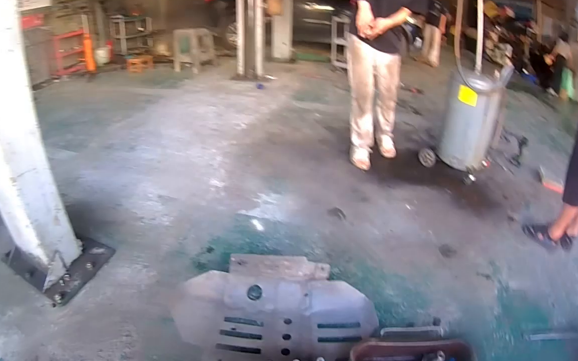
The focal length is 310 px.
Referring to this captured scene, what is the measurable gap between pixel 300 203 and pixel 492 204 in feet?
4.060

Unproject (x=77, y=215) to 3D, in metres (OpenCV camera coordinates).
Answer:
(-1.027, 0.204, 1.255)

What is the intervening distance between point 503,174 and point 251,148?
1868 millimetres

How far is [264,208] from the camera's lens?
1493mm

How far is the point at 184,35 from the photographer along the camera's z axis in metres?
3.266

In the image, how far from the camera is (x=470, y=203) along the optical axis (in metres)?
1.625

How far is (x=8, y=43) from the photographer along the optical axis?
1.699 feet

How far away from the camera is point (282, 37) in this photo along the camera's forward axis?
396.7 cm

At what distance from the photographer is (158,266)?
1.103m

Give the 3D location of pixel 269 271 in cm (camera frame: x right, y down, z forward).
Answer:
(-6.2, 32.6, 107.6)

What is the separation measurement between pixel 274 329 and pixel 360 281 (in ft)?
1.331

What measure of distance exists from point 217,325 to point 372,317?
1.703 ft

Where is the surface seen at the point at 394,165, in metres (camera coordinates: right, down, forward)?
(0.695, -0.080, 1.934)

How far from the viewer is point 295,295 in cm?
103.9

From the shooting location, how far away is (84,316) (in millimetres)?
838

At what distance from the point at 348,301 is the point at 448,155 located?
1.306 metres

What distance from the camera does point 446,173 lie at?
1.860 metres

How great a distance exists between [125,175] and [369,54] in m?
1.551
